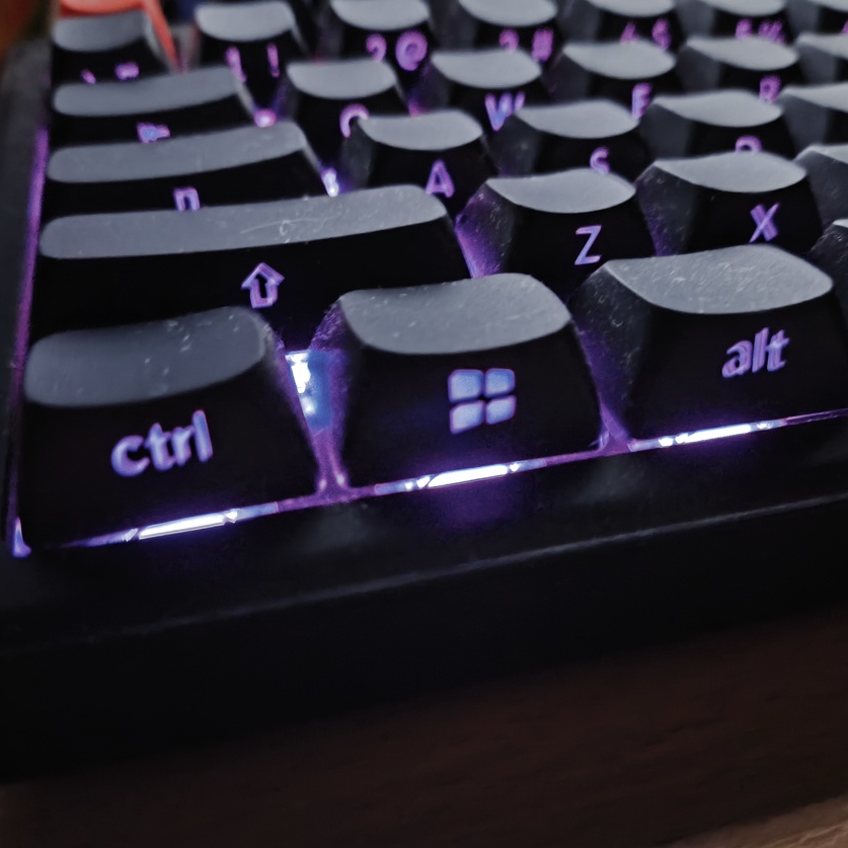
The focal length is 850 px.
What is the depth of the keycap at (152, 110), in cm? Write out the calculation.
Endpoints: (50, 120), (250, 96)
Actual span ~ 2.5 cm
Span in the image = sqrt((250 - 50)**2 + (120 - 96)**2) = 201 px
Depth = focal length * actual span / span in the image = 850 * 2.5 / 201 = 10.6 cm
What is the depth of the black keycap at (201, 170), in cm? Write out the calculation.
Endpoints: (43, 187), (315, 156)
Actual span ~ 3.0 cm
Span in the image = sqrt((315 - 43)**2 + (187 - 156)**2) = 274 px
Depth = focal length * actual span / span in the image = 850 * 3.0 / 274 = 9.3 cm
